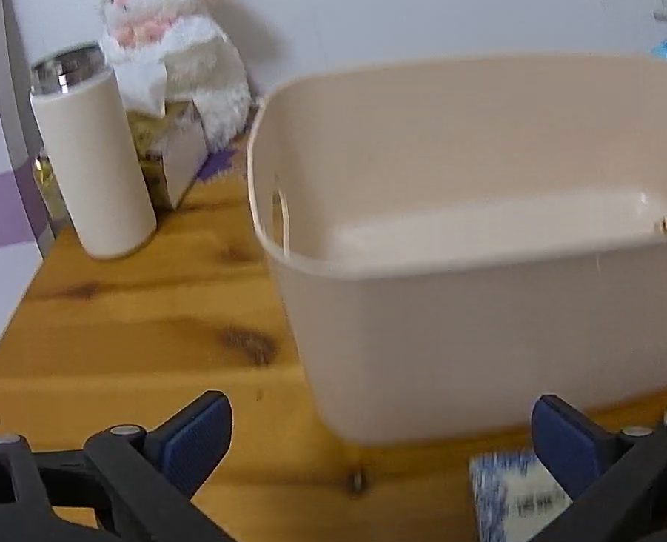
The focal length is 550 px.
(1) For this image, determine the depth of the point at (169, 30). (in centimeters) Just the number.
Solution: 45.8
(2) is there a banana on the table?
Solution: no, there's no banana in view.
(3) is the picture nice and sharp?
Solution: not really, it's a bit soft and blurry, though the main things are still easy to make out.
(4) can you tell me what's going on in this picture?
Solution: a gripper's two dark fingers reach over a wooden table holding a big beige plastic bin, a cream bottle with a shiny lid, and a few items against the wall.
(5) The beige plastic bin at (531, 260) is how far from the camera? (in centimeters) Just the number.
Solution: 16.4
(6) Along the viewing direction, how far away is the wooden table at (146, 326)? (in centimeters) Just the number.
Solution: 33.7
